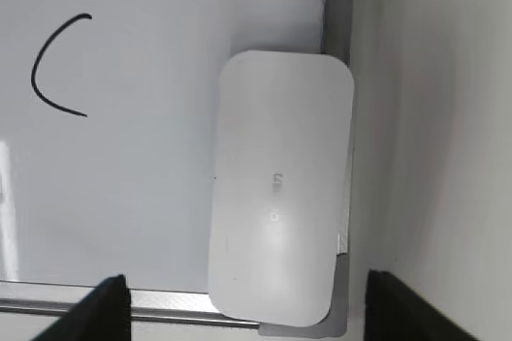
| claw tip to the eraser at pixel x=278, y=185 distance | 11.9 cm |
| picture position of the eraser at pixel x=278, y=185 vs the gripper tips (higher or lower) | higher |
